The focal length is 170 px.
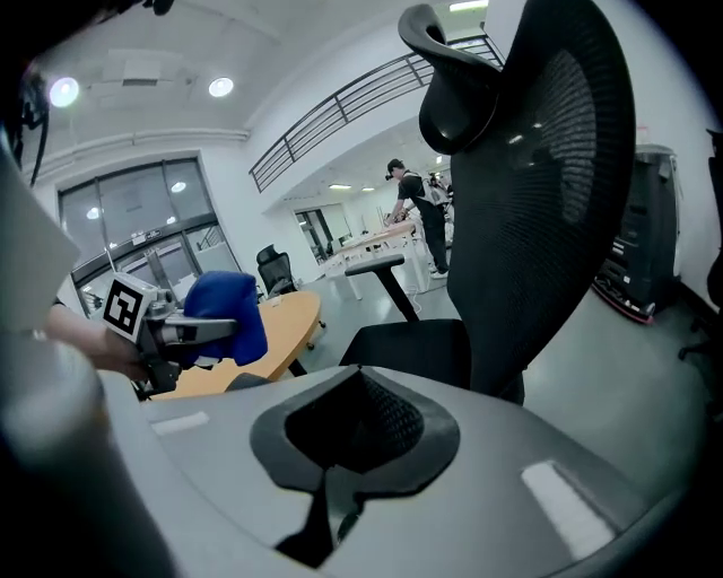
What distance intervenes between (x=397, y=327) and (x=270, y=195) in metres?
4.70

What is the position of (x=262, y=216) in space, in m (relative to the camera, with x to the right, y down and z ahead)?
(-2.724, -1.809, 4.168)

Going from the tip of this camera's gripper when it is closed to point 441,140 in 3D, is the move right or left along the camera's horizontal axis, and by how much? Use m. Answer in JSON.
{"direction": "right", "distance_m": 0.187}

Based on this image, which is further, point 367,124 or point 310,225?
point 310,225

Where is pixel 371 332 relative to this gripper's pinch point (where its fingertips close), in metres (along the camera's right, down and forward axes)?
(0.048, 0.167, 0.617)

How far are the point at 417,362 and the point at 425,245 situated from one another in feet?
7.29

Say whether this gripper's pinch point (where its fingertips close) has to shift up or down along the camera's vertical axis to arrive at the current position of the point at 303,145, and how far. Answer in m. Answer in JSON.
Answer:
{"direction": "up", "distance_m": 2.972}

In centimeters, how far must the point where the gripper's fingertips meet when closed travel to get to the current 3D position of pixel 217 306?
21.1

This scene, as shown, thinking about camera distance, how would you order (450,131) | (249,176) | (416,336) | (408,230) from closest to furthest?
(450,131), (416,336), (408,230), (249,176)

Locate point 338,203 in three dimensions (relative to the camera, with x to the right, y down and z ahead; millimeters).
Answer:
(-885, -2982, 6169)

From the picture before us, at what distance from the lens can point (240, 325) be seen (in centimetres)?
21.2

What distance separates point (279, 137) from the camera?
3094 mm

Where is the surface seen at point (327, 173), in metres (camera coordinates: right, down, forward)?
(-0.790, -2.489, 3.502)

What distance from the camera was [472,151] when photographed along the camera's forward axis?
0.24 m

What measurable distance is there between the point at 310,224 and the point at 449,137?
238.79 inches

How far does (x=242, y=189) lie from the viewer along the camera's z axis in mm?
3657

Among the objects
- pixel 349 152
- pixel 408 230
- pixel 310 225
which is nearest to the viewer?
pixel 408 230

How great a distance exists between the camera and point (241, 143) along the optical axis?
11.462 ft

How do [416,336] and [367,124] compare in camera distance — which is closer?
[416,336]

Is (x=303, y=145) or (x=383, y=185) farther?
(x=383, y=185)

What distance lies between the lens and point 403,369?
493mm

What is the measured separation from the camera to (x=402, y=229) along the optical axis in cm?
173.2

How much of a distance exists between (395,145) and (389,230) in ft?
8.70

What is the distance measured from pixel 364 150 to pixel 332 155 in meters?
0.65

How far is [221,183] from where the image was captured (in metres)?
3.18

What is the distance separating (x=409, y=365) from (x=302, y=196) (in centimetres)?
540.4

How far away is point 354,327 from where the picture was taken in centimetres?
178.6
